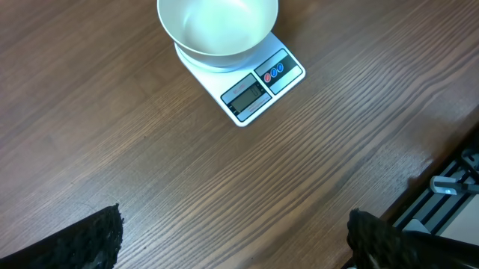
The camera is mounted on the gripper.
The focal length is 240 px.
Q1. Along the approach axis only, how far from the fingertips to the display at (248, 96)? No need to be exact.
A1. Estimated 12 inches.

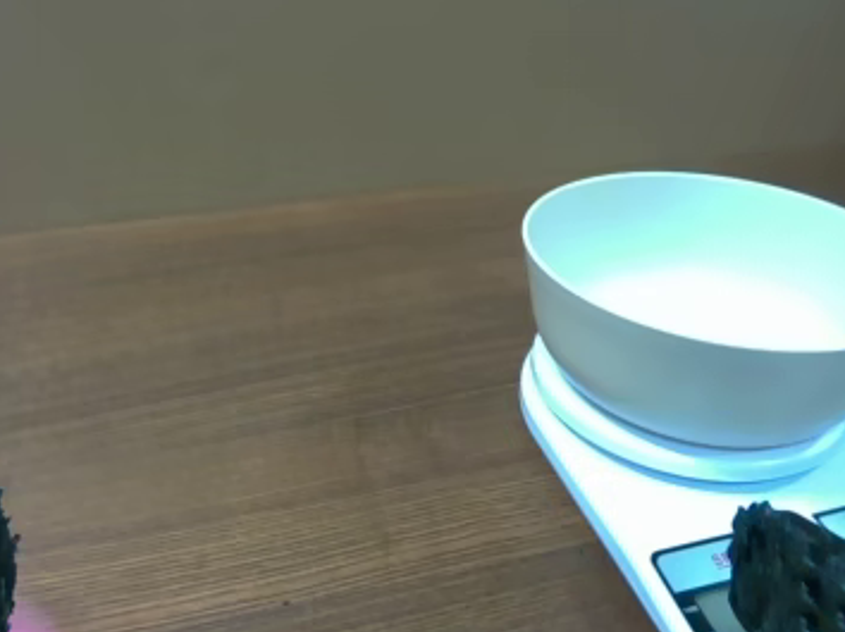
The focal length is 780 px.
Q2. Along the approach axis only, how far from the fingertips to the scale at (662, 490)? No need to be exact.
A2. Estimated 7 inches.

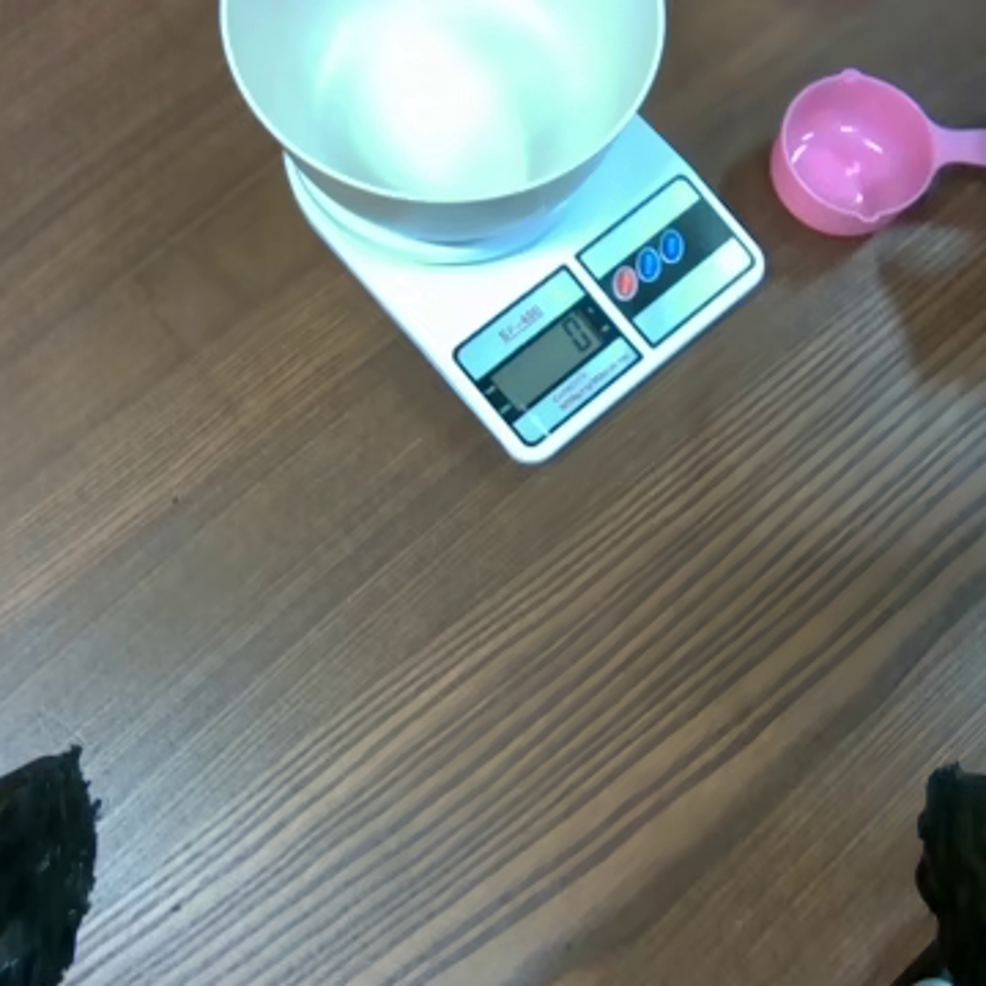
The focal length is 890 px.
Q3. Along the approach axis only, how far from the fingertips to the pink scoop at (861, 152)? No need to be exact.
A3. Estimated 15 inches.

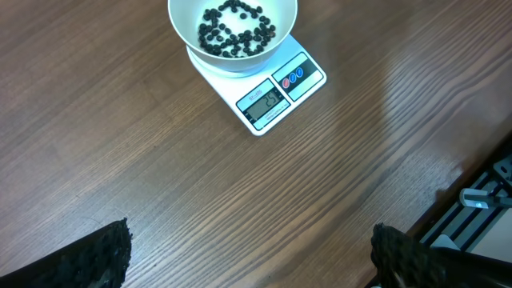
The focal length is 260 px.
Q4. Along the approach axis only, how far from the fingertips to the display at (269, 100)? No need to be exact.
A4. Estimated 12 inches.

